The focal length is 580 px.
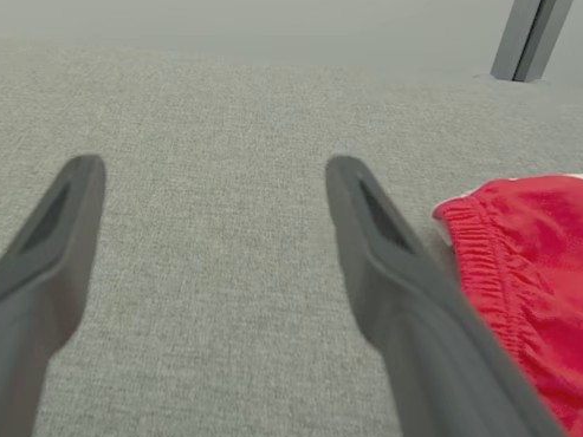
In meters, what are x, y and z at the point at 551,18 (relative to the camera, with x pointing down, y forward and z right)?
(-0.239, 0.695, 0.309)

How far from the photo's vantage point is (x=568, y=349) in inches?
8.16

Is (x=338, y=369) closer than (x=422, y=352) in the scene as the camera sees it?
No

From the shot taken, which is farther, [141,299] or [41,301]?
[141,299]

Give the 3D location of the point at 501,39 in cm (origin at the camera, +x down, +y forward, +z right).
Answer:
(-21.8, 71.1, 25.6)

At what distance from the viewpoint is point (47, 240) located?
0.083 meters

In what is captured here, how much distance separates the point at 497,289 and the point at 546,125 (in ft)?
0.676

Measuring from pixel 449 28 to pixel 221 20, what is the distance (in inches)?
11.01

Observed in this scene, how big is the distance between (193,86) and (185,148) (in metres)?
0.083

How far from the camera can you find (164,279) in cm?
23.6

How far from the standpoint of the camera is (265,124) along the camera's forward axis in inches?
13.34

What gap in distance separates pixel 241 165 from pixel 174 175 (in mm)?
35

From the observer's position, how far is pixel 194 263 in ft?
0.803

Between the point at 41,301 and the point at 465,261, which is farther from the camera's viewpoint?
the point at 465,261

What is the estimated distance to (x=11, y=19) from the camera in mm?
712

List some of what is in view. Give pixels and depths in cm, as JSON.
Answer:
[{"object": "waistband", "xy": [483, 245], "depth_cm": 22.8}]

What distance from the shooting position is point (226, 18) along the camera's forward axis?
0.702m

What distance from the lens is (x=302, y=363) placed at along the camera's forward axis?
0.215 m
